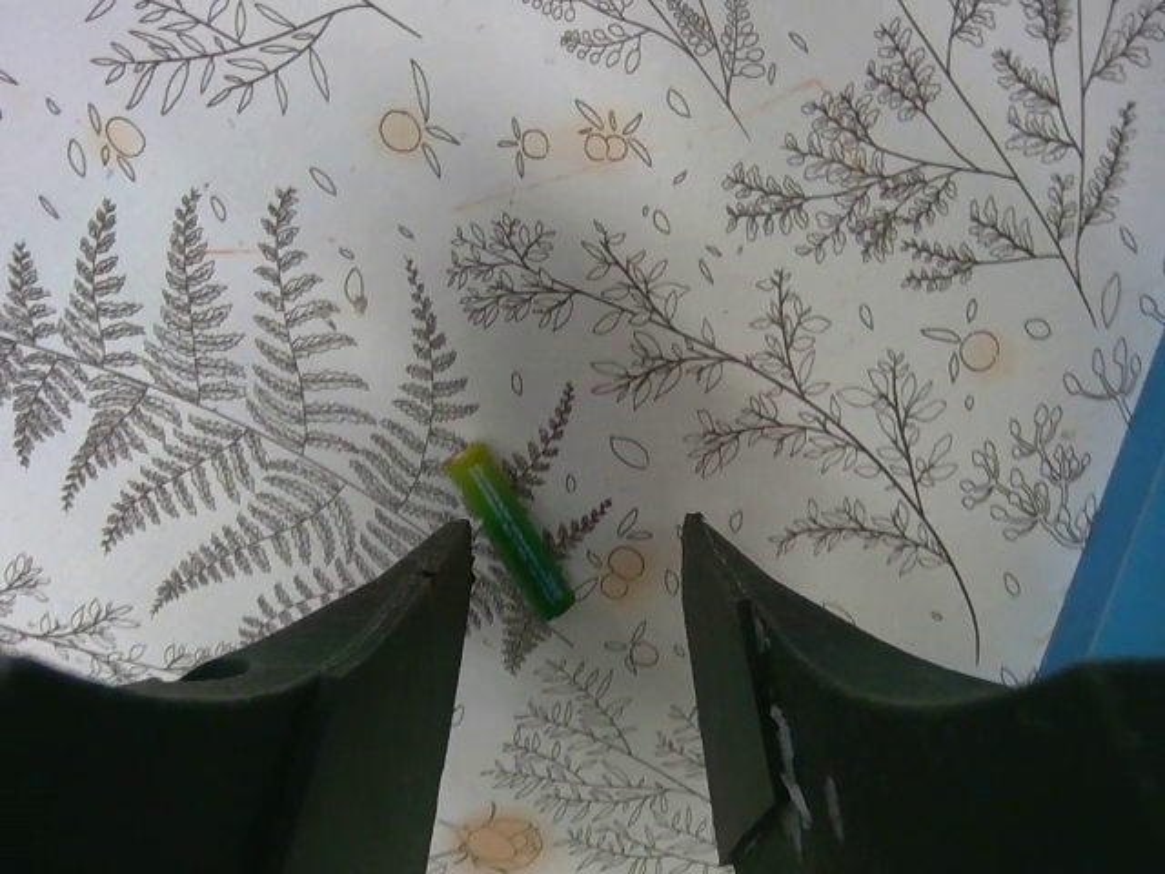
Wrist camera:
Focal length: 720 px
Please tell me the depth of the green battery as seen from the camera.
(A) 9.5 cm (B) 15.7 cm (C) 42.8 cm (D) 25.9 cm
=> B
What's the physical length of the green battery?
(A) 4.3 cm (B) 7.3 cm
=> A
